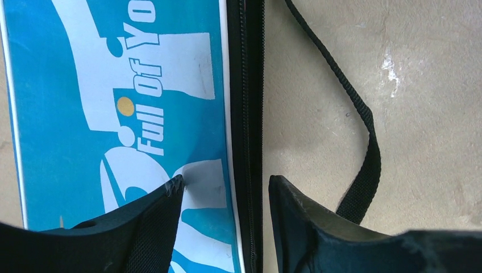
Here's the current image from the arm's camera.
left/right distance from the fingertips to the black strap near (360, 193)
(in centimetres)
9.2 cm right
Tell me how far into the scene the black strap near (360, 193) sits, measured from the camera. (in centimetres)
Approx. 17.6 cm
